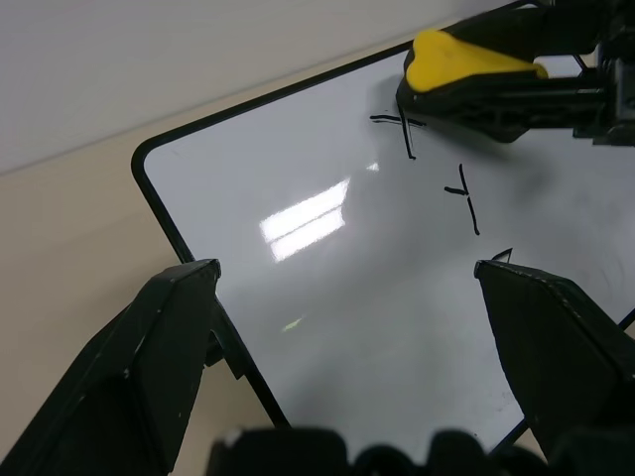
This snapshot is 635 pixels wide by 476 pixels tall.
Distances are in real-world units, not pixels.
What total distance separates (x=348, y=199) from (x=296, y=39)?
10.34 inches

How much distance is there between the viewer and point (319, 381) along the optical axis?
6.18 inches

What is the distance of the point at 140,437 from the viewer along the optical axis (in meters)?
0.065

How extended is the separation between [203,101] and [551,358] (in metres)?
0.337

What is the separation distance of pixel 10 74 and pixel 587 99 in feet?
1.252

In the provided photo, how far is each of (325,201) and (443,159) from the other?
2.71 inches

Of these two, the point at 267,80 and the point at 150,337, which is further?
the point at 267,80

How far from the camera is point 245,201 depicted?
0.541 ft

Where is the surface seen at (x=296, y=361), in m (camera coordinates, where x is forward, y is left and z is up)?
(0.156, 0.009, -0.049)

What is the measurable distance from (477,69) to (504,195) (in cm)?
6.5

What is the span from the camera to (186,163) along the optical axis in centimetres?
16.1

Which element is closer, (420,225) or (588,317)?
(588,317)

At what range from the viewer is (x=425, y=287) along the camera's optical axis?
179 millimetres

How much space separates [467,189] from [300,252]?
0.310 feet

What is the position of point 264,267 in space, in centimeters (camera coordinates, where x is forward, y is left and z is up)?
(16.1, 2.2, -1.1)

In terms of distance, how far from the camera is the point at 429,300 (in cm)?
17.8

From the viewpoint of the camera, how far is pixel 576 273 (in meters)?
0.203

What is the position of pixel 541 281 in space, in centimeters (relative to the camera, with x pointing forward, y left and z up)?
(7.9, -4.5, -0.8)

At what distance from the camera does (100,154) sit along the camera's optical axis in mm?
334

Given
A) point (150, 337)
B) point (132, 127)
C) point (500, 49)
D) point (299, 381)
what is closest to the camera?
point (150, 337)

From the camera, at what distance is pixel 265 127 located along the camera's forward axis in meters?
0.176

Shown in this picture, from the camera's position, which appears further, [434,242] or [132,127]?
[132,127]

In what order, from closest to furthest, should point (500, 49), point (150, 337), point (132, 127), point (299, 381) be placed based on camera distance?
1. point (150, 337)
2. point (299, 381)
3. point (500, 49)
4. point (132, 127)
